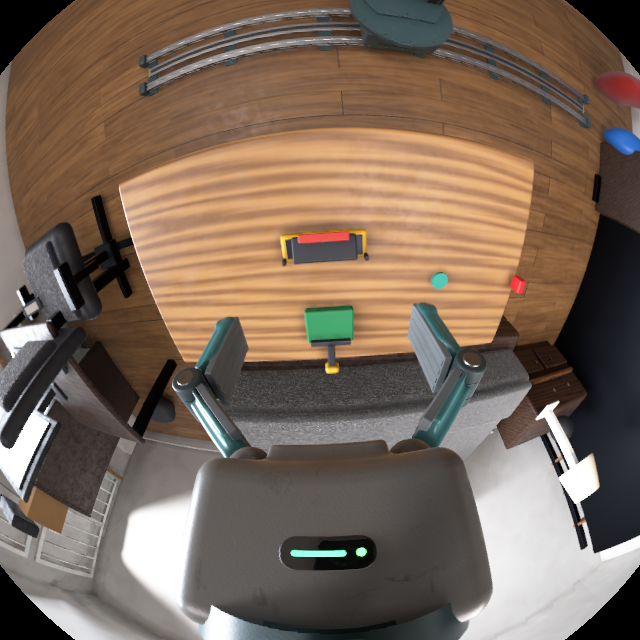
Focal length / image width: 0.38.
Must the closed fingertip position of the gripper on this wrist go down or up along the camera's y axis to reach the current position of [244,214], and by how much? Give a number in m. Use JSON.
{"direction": "up", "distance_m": 0.227}

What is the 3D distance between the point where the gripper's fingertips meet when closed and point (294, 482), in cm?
9.7

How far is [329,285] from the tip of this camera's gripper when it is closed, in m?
0.44

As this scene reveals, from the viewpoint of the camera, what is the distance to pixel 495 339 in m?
1.21

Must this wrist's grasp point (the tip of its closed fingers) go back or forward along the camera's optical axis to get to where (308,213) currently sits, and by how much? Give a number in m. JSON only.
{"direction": "forward", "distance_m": 0.332}

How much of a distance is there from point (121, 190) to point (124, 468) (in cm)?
359.7

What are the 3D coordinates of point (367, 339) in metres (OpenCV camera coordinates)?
(0.132, 0.054, 0.663)

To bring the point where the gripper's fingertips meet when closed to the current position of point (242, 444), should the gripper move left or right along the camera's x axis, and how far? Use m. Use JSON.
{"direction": "left", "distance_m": 0.031}

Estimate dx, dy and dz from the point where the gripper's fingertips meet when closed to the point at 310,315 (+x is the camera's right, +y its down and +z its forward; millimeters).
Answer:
(-26, -15, 448)

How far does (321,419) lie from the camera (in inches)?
39.59

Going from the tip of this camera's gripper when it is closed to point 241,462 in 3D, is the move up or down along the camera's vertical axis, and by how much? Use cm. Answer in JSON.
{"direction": "down", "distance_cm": 3.2}

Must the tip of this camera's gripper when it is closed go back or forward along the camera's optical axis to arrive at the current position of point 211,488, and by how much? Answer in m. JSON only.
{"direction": "back", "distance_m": 0.092}

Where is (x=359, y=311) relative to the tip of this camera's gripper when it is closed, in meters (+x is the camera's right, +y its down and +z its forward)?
(0.096, -0.025, 0.473)

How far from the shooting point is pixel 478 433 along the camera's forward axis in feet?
4.30

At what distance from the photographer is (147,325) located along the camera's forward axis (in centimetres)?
150.8

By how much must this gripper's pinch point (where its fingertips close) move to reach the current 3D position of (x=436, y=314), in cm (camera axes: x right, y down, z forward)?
(5.7, -0.7, -2.0)

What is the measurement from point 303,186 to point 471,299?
1.715 ft

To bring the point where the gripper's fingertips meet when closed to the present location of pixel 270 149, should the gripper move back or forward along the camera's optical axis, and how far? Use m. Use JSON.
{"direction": "forward", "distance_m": 0.251}

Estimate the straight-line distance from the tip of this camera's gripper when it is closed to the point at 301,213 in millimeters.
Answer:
402

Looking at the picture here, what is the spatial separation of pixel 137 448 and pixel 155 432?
1.363 ft
